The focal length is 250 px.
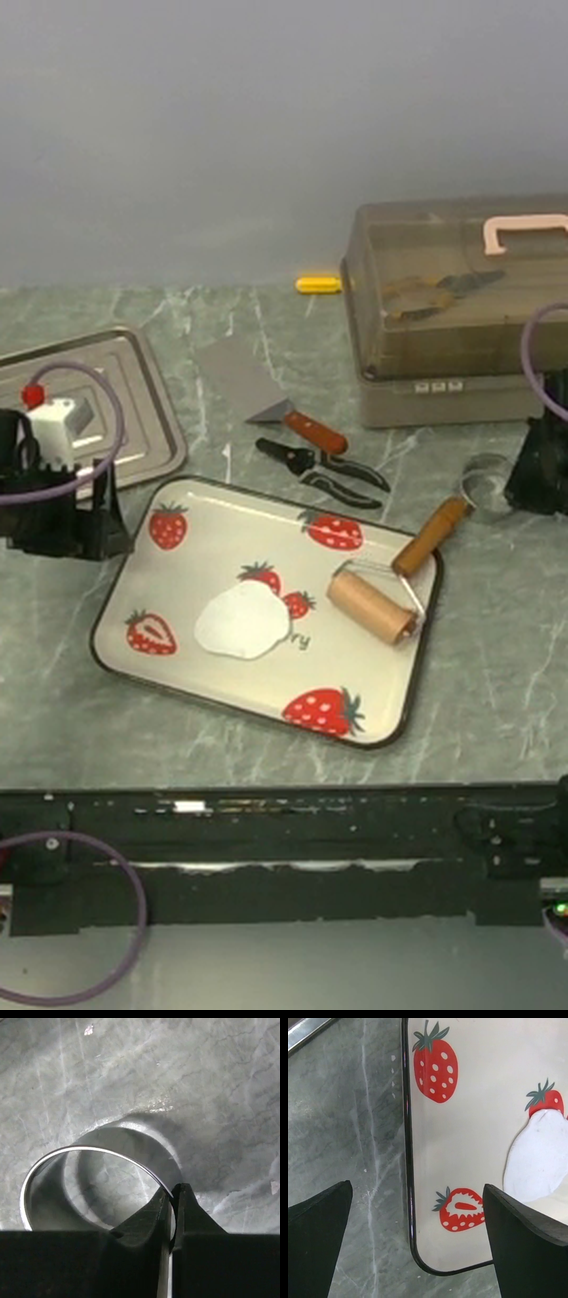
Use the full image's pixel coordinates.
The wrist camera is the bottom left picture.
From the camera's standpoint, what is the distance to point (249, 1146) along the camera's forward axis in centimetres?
13.1

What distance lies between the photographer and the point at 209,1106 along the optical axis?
132 millimetres

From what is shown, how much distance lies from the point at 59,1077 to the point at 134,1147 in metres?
0.064

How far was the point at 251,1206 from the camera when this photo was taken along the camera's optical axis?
0.143 metres

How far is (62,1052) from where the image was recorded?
0.151 m

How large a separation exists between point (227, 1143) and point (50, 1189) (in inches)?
4.39

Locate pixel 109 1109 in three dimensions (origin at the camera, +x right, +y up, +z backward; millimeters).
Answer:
(-17, 28, -153)

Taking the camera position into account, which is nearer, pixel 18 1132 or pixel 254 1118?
pixel 254 1118

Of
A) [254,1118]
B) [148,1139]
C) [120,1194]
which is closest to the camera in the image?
[254,1118]

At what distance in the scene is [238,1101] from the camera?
126mm

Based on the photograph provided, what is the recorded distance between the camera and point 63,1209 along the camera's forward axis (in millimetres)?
179

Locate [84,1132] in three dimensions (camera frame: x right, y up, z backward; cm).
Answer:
(-3.3, 1.6, -16.4)

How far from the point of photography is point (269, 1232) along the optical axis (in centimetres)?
14.4

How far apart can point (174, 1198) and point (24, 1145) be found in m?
0.116

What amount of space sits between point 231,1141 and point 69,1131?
0.099 metres

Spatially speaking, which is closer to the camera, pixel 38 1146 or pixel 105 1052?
pixel 105 1052

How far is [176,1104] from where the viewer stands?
0.138 meters
